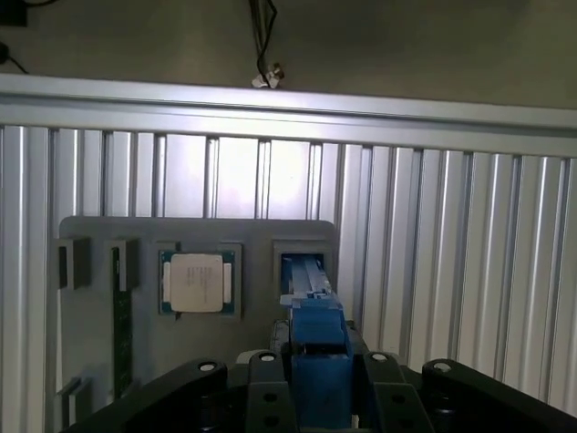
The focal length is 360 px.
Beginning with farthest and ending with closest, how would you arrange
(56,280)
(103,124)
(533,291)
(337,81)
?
1. (337,81)
2. (533,291)
3. (103,124)
4. (56,280)

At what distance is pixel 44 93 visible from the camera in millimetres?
262

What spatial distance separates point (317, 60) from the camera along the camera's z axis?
3.569 ft

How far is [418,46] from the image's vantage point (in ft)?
3.614

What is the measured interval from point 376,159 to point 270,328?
0.154 meters

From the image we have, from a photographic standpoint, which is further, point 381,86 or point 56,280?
point 381,86

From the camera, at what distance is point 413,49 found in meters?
1.101

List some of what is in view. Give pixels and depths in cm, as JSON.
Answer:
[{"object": "square processor chip", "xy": [197, 283], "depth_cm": 25.3}, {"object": "memory stick", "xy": [122, 318], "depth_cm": 25.5}]

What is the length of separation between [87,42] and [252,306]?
113.4cm

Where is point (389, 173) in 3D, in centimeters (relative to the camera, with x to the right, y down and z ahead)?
(7.9, -3.3, 27.9)

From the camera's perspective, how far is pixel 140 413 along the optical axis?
7.9 cm

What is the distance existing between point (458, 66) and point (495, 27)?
0.171 meters

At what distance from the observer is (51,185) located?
26.9 centimetres

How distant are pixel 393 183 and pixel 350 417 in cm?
19.8

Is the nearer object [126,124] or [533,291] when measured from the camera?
[126,124]

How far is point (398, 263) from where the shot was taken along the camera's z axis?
0.922 ft

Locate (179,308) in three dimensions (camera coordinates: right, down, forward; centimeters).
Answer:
(-7.8, 6.6, 25.4)

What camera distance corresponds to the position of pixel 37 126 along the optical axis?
26.5 cm
